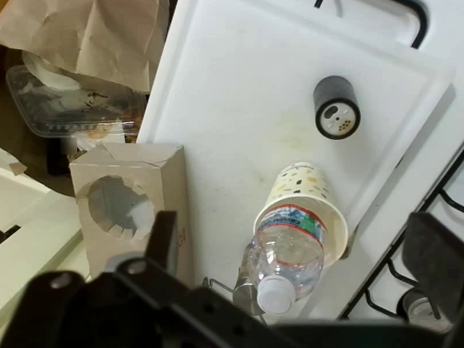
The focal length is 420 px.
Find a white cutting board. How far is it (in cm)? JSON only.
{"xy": [254, 48], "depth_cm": 44.5}
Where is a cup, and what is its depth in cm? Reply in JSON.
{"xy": [300, 189], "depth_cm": 40.0}
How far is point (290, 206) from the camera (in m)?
0.383
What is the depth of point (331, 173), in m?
0.483
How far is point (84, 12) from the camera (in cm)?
66.6
